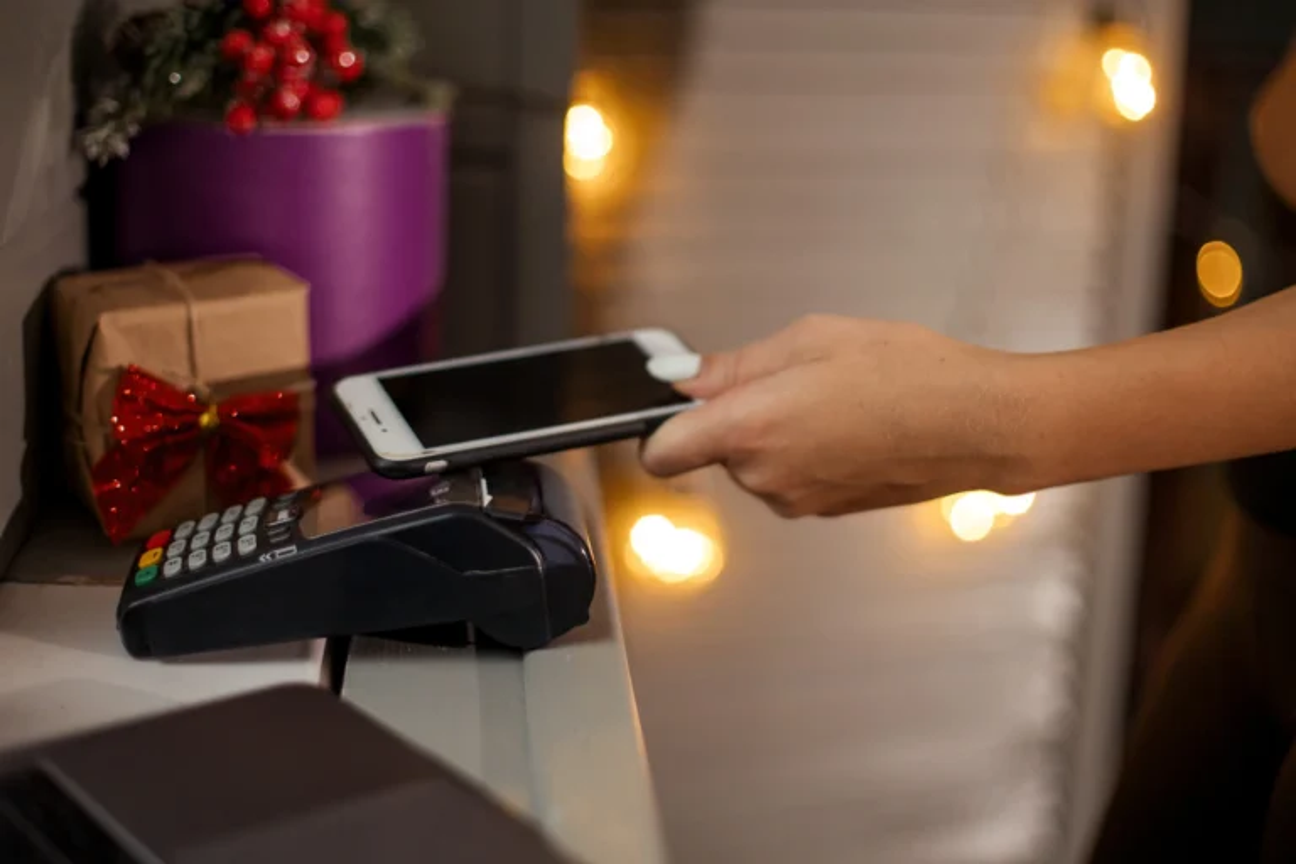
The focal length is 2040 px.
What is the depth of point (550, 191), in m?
1.013
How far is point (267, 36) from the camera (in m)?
0.833
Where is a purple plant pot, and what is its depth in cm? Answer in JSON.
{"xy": [307, 225], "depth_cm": 85.6}
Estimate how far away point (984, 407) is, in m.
0.790
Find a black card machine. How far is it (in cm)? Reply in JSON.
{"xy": [367, 564], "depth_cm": 69.2}
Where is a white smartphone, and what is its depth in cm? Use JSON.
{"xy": [512, 404], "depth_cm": 79.0}
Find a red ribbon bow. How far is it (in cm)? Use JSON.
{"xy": [181, 439], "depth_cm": 77.2}
